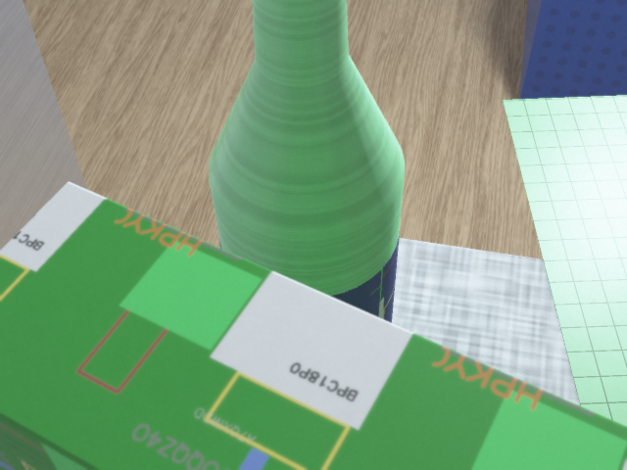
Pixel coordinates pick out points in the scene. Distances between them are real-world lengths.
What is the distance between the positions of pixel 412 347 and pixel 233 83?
1839mm

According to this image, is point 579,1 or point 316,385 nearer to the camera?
point 316,385

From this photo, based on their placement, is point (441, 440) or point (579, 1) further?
point (579, 1)

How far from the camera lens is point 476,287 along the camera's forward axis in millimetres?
515

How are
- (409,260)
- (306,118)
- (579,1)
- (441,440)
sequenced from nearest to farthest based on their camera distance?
(441,440)
(306,118)
(409,260)
(579,1)

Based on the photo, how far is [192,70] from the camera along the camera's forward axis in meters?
1.981

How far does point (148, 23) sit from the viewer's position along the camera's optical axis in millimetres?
2100

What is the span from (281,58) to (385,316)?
14.6 cm

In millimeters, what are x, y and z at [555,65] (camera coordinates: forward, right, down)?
(1744, 501, -351)

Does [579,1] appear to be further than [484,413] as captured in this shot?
Yes

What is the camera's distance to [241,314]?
0.162 meters

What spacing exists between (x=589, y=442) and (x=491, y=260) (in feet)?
1.279

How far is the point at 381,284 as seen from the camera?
34.7cm

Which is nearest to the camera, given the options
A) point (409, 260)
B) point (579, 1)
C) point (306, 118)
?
point (306, 118)

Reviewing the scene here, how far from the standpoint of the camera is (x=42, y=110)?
1.679 feet

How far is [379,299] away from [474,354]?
0.499 ft

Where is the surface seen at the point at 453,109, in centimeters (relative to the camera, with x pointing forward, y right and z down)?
(187.4, 31.0, -28.0)

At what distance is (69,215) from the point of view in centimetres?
17.9

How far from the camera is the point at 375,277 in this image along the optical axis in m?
0.339

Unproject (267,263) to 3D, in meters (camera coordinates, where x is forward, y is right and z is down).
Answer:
(0.318, -0.017, 0.011)

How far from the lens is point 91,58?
6.618ft

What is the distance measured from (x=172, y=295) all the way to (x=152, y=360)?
15mm

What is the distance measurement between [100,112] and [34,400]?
182.2cm
